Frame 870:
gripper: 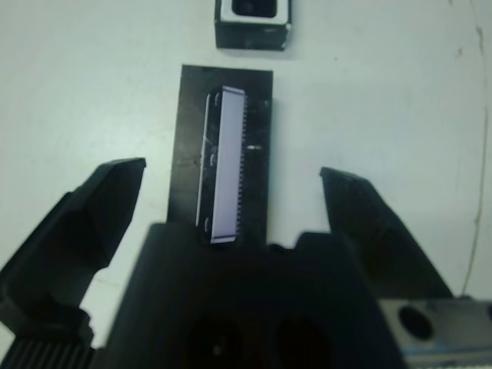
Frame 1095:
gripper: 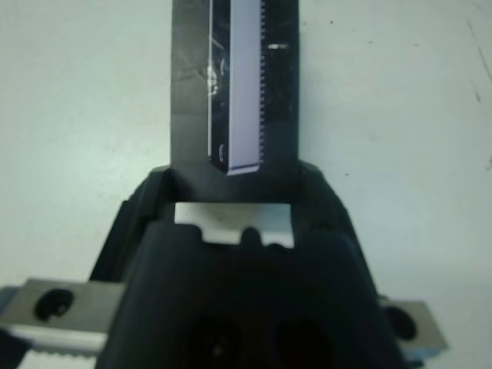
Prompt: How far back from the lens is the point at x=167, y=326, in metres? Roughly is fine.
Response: 0.04 meters

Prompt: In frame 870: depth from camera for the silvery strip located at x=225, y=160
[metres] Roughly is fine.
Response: 0.12 meters

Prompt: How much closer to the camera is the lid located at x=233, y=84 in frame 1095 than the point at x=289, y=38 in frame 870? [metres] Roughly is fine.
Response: 0.07 meters

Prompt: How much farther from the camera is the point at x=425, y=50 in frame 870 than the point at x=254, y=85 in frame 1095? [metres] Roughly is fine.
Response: 0.07 meters

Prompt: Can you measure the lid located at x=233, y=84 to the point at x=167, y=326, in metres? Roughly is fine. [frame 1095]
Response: 0.09 meters

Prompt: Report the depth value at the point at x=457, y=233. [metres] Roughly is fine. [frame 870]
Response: 0.15 meters

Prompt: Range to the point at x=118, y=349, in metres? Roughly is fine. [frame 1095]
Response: 0.04 meters

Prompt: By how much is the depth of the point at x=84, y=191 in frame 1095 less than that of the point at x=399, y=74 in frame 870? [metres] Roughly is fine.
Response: 0.03 meters

